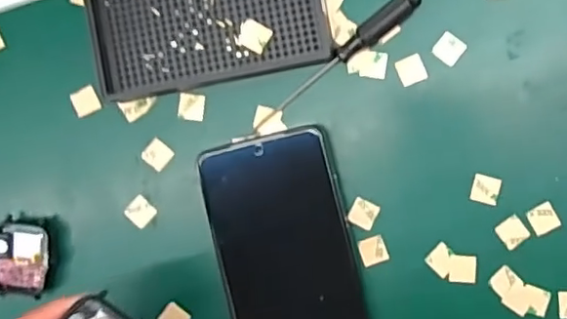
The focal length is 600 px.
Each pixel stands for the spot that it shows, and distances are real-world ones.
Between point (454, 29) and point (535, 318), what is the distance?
0.176 metres

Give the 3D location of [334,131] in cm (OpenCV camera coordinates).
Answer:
(3.2, -1.7, 35.8)

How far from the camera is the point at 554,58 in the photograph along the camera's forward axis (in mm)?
325

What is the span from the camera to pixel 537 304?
1.113 ft

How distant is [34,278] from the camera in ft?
1.299

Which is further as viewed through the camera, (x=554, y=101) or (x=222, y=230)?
(x=222, y=230)

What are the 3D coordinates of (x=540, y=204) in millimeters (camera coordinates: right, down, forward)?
(151, 27, 335)

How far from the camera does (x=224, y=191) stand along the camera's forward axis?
0.360 m

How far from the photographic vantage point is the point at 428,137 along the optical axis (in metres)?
0.347

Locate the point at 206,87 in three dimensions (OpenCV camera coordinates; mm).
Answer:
(-45, -45, 374)

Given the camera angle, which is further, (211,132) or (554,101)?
(211,132)

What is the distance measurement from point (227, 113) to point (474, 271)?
0.577ft

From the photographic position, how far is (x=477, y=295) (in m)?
0.346

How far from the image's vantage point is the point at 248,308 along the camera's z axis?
1.204 feet

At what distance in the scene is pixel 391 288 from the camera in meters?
0.356

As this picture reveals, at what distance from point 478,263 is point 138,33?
243 millimetres

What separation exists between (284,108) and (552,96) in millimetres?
160

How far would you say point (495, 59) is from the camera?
33.3 centimetres

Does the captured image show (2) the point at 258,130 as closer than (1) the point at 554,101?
No

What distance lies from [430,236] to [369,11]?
5.51 inches

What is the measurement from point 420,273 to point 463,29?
0.483 feet
